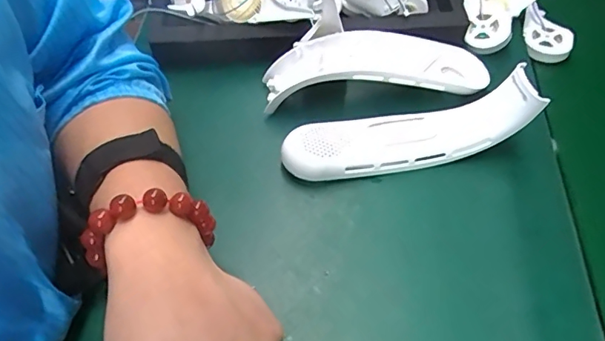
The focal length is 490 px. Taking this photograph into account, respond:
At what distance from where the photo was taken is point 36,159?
0.871 ft

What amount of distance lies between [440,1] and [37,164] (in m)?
0.386

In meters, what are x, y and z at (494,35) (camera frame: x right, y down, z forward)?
(0.180, -0.126, 0.462)

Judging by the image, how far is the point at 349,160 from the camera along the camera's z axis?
0.385 m

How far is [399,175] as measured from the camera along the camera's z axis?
402 mm

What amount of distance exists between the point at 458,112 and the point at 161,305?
0.894ft

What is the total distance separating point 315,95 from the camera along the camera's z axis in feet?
1.487

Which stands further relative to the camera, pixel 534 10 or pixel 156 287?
pixel 534 10

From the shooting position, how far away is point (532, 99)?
36.3cm

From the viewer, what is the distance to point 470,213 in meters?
0.382

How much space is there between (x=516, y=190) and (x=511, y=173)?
0.017 m

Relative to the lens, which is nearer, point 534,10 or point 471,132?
point 471,132

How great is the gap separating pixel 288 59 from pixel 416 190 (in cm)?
16.1

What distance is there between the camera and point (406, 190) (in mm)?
399

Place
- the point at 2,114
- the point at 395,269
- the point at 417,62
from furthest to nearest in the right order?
the point at 417,62
the point at 395,269
the point at 2,114

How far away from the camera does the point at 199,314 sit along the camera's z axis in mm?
248

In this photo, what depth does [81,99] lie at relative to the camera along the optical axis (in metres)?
0.337

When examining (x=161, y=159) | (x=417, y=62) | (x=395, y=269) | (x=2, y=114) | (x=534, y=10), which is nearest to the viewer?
(x=2, y=114)

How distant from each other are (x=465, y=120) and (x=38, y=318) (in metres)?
0.325

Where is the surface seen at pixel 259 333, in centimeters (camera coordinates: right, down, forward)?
(-2.3, 8.7, 26.2)

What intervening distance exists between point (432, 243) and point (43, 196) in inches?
10.30

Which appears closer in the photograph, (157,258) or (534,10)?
(157,258)

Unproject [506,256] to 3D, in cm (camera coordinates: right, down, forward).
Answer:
(14.8, 6.3, 35.7)
